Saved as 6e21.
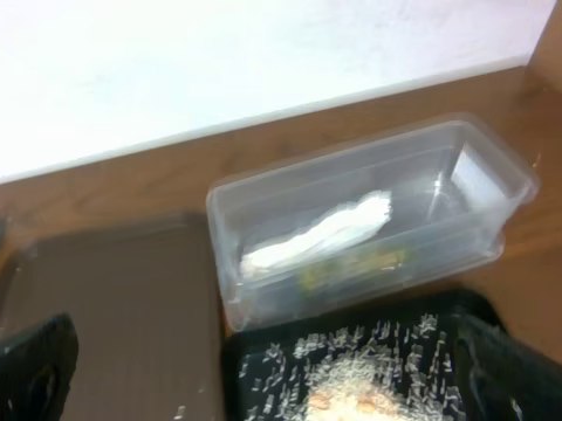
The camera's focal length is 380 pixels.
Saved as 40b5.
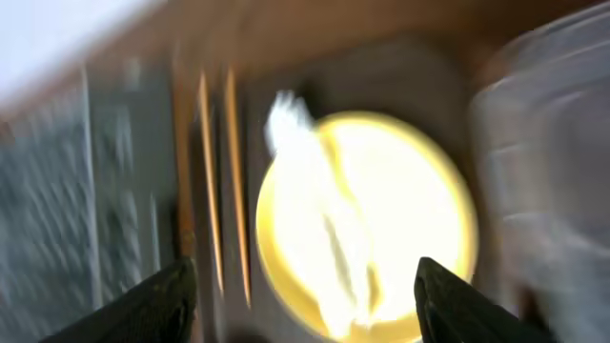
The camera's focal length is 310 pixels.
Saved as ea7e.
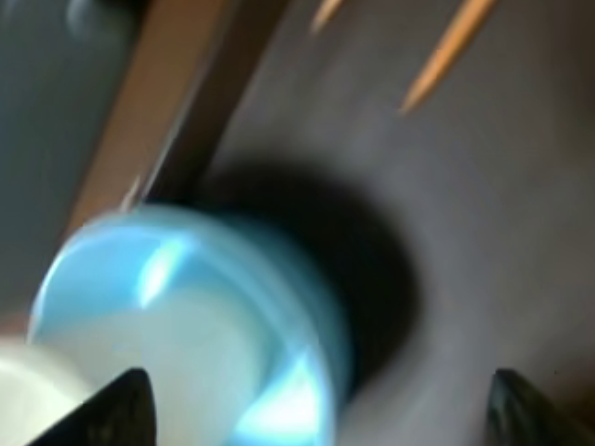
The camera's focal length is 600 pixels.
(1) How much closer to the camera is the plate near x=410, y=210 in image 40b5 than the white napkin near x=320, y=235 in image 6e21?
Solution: 225 millimetres.
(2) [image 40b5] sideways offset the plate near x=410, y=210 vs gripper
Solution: 83 millimetres to the right.
